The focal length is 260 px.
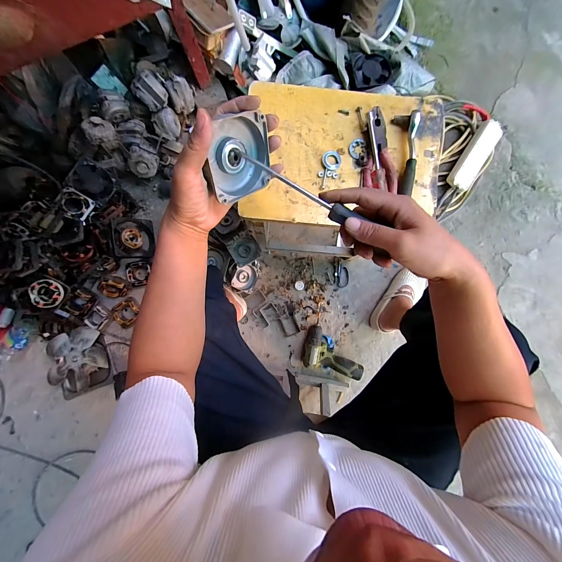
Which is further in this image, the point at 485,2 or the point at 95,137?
the point at 485,2

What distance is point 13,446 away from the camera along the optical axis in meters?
0.815

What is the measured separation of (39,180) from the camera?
2.531ft

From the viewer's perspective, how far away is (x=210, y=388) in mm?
383

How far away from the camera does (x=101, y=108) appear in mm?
726

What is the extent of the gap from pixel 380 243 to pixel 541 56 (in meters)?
1.297

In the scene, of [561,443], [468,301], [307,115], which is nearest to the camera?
[468,301]

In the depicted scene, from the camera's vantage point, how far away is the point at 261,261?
87.2 centimetres

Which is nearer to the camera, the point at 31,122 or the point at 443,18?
the point at 31,122

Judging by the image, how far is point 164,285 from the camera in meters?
0.298

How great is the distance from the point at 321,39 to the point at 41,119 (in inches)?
34.36

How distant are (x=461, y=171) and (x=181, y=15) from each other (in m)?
0.896

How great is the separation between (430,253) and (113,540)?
301mm

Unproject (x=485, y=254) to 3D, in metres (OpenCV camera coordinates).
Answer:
(0.696, -0.090, 0.875)

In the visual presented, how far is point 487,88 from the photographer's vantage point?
921mm

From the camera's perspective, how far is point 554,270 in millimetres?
861

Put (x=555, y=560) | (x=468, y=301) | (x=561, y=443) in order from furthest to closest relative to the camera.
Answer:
(x=561, y=443), (x=468, y=301), (x=555, y=560)

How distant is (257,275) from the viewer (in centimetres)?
81.0

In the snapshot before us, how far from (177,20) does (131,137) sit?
319mm

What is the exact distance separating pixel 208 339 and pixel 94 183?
0.716 meters

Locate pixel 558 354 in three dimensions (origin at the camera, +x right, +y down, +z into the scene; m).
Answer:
(0.932, 0.247, 0.864)

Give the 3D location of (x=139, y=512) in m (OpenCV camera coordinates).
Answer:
(-0.087, 0.142, 0.158)

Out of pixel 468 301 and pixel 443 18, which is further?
pixel 443 18
